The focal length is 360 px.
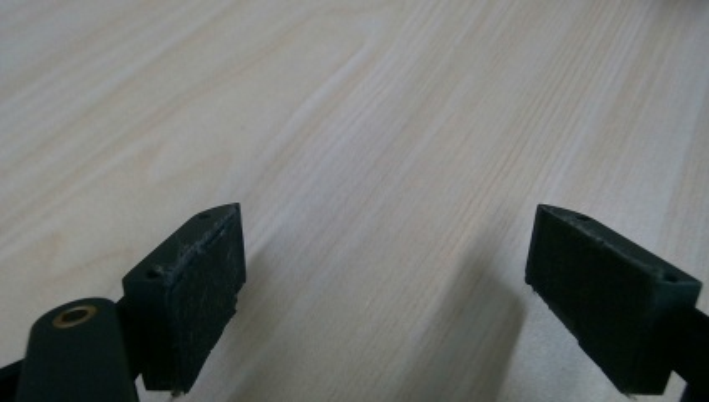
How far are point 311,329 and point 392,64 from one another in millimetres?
103

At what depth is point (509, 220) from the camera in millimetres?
115

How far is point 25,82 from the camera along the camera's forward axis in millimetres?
132

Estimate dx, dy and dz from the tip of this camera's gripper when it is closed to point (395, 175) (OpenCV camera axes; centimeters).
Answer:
(0.4, -1.5, 0.8)

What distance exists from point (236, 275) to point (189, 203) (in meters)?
0.038

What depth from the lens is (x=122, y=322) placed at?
6.1 cm

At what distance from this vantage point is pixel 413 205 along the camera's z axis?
116mm

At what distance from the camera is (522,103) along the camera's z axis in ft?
0.448

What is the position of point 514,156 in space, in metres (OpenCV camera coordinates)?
(0.056, -0.015, 0.126)

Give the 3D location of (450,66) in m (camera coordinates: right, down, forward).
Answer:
(0.039, -0.053, 0.144)

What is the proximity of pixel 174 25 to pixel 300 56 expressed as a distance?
0.055 metres

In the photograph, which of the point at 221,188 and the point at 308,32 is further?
the point at 308,32

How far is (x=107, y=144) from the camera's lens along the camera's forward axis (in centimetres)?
12.2

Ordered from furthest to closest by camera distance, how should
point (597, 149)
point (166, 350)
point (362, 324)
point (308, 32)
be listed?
point (308, 32) → point (597, 149) → point (362, 324) → point (166, 350)

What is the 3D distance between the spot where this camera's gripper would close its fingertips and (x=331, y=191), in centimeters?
2.0

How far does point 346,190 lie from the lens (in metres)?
0.118

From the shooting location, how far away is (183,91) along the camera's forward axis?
0.437 feet

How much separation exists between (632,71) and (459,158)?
8.9cm

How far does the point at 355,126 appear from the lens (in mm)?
129

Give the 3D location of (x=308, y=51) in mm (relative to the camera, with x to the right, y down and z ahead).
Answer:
(-18, -60, 144)

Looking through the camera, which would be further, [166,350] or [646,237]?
[646,237]

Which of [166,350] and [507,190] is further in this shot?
[507,190]

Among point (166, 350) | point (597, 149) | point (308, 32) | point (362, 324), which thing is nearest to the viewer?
point (166, 350)

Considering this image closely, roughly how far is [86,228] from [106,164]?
0.022 m

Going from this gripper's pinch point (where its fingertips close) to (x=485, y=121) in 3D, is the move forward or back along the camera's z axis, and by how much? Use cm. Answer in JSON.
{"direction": "forward", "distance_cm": 1.9}

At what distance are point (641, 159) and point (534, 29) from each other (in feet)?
0.231

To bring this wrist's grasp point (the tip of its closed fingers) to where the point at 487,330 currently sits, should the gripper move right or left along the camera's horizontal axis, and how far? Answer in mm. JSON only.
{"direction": "right", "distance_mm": 27}
